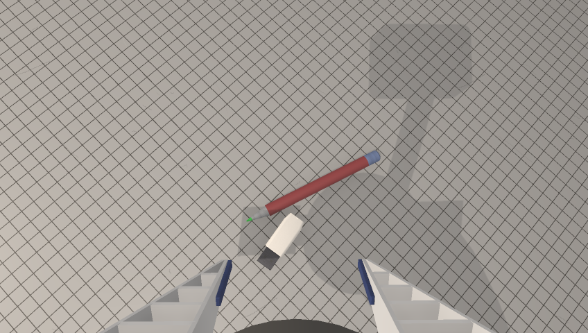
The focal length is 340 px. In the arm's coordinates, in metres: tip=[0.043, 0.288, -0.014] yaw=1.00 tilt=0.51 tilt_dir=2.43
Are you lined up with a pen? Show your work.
Pen: pixel (317, 185)
Where the gripper would land: (286, 256)
Gap right in the picture ~ 0.022 m
Gap up in the picture ~ 0.052 m
Picture right, in the arm's axes = (cos(yaw), sin(yaw)) = (cos(1.00), sin(1.00)) = (0.540, 0.841)
Picture up, in the arm's axes = (-sin(yaw), cos(yaw)) = (-0.841, 0.540)
Move = gap right * picture right + gap up * picture up = 0.022 * (0.540, 0.841) + 0.052 * (-0.841, 0.540) = (-0.032, 0.047) m
Target = tip + move = (0.043, 0.288) + (-0.032, 0.047) = (0.011, 0.335) m
Length of the move = sqrt((-0.032)**2 + 0.047**2) = 0.057 m
Lined up (within 0.02 m)? 0.057 >= 0.02, so no
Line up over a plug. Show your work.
Plug: pixel (281, 241)
Where the gripper would land: (286, 256)
Gap right in the picture ~ -0.005 m
Gap up in the picture ~ 0.011 m
Picture right, in the arm's axes = (cos(yaw), sin(yaw)) = (cos(1.00), sin(1.00)) = (0.540, 0.841)
Picture up, in the arm's axes = (-sin(yaw), cos(yaw)) = (-0.841, 0.540)
Move = gap right * picture right + gap up * picture up = -0.005 * (0.540, 0.841) + 0.011 * (-0.841, 0.540) = (-0.012, 0.002) m
Target = tip + move = (0.043, 0.288) + (-0.012, 0.002) = (0.031, 0.290) m
Length of the move = sqrt((-0.012)**2 + 0.002**2) = 0.012 m
Already lined up (within 0.02 m)? 0.012 < 0.02, so yes
